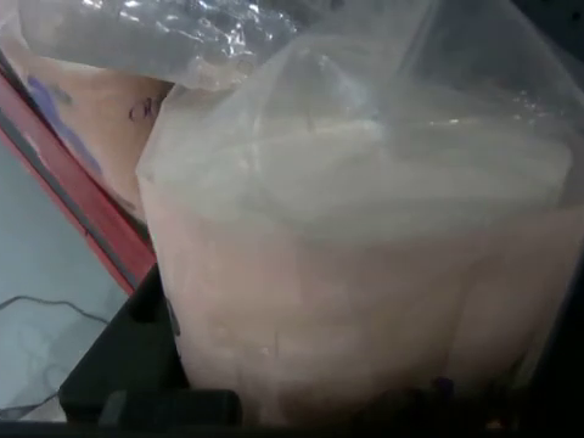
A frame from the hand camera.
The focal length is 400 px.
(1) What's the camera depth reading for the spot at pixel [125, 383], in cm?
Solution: 7.3
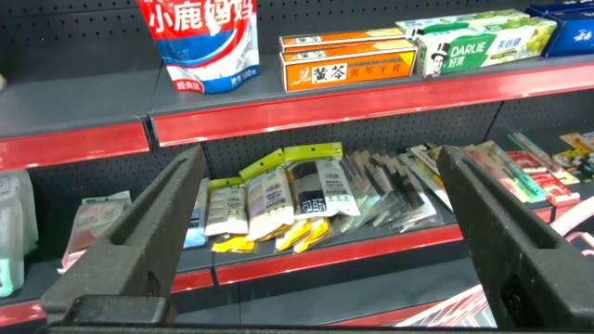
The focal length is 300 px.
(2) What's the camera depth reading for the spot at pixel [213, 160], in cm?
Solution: 83.6
